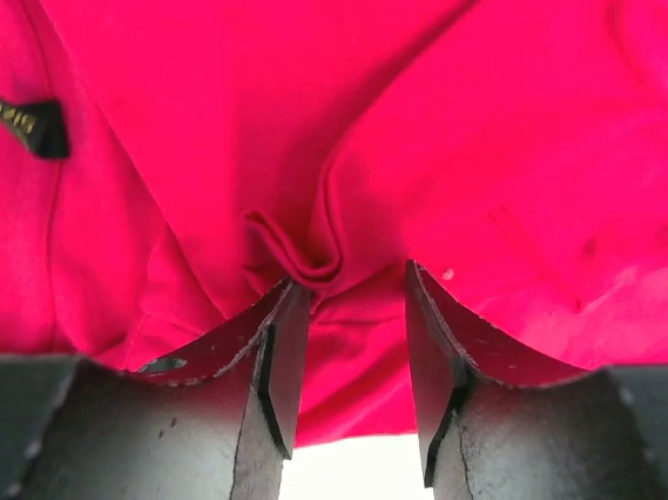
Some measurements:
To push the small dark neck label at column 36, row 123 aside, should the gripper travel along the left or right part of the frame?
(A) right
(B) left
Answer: B
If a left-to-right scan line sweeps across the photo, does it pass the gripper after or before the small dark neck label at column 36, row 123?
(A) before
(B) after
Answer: B
